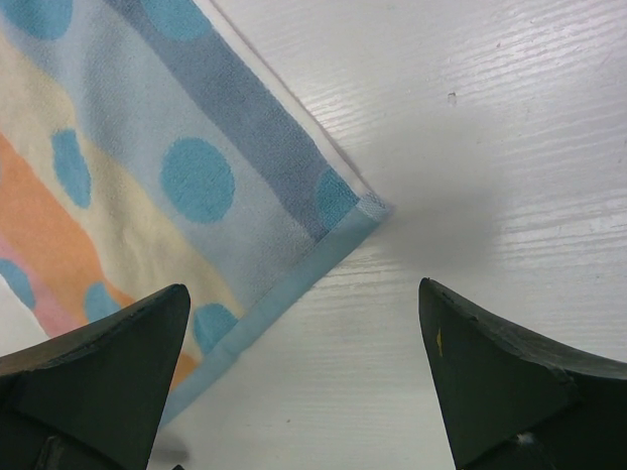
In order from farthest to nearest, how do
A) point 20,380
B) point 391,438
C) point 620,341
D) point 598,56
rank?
1. point 391,438
2. point 620,341
3. point 598,56
4. point 20,380

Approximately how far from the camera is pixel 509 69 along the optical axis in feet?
0.514

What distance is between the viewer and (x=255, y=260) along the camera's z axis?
0.705 ft

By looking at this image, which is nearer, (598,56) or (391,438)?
(598,56)

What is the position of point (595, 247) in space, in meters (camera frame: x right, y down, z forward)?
(0.117, 0.005, 0.163)

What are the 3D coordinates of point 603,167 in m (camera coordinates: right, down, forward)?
(0.115, -0.027, 0.155)

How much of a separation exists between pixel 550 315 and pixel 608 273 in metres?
0.029

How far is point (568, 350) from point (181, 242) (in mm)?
194

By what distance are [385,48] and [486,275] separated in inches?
4.30

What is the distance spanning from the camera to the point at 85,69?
216 millimetres

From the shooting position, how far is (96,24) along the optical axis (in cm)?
20.7

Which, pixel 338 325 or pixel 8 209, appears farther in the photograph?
pixel 8 209

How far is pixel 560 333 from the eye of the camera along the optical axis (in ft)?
0.578

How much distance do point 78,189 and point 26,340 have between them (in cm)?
13.9

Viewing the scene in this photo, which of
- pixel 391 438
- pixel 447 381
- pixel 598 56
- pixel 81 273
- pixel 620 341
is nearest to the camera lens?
pixel 447 381

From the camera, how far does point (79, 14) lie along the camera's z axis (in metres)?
0.209

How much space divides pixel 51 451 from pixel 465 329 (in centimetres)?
9.4

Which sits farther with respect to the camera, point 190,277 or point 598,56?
point 190,277

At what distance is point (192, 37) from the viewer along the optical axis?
0.193 meters

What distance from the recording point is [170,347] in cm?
13.2

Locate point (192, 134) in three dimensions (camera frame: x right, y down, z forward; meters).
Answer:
(-0.063, -0.052, 0.207)

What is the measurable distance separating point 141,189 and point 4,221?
120 mm

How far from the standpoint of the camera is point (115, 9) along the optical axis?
7.94 inches
